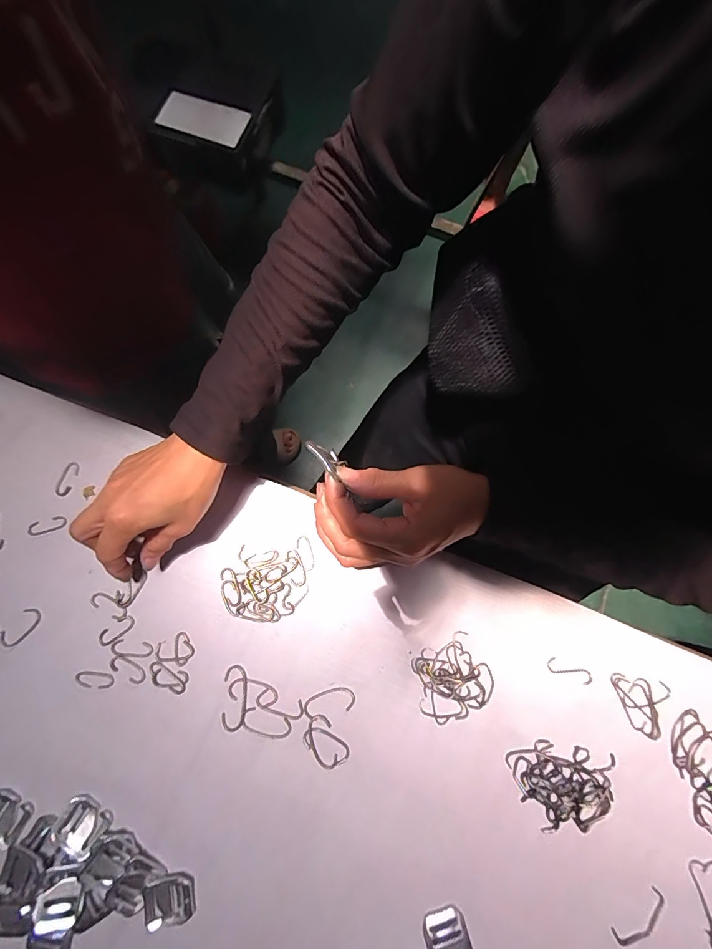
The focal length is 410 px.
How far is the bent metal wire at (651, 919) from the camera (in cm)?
29.6
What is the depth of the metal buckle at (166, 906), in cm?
29.9
